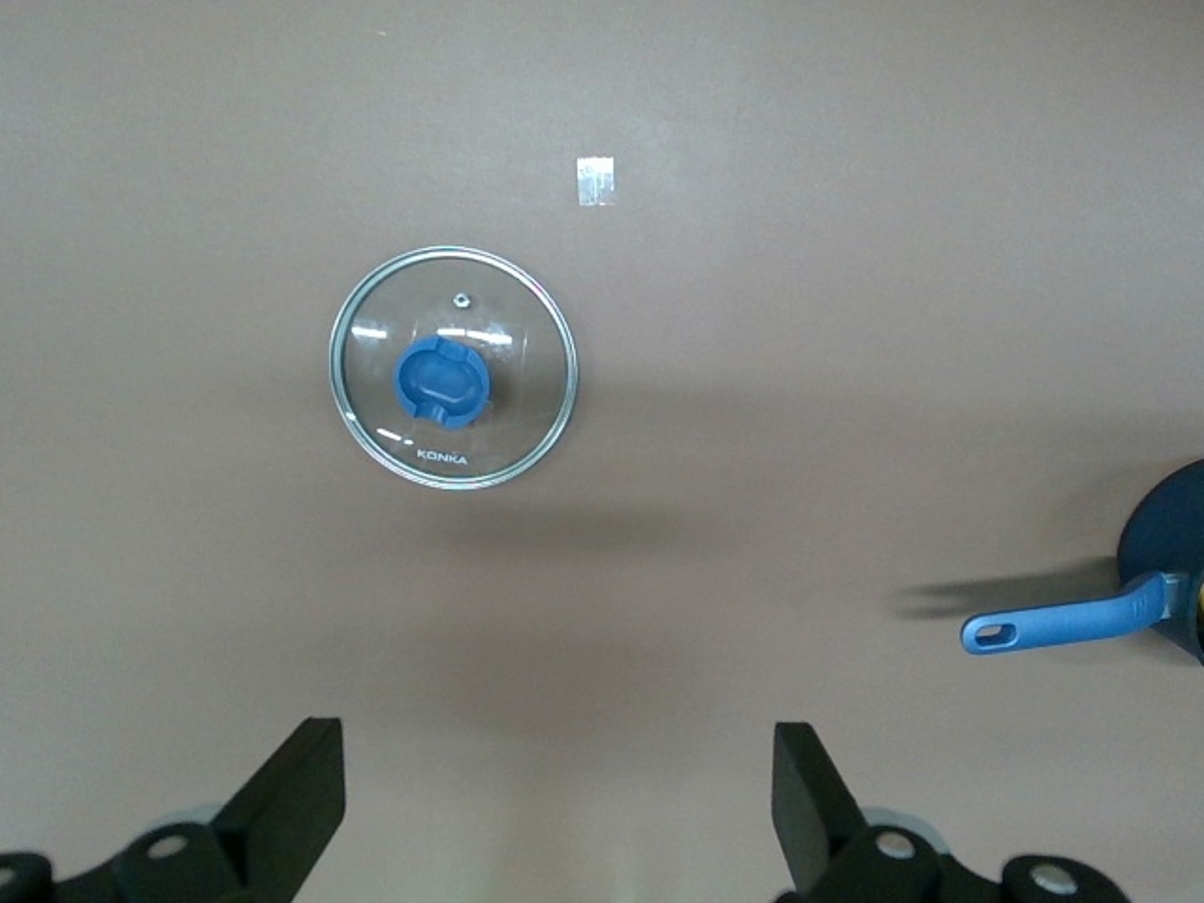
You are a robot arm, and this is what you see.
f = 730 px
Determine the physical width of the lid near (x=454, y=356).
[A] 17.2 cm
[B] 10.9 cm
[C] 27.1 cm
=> A
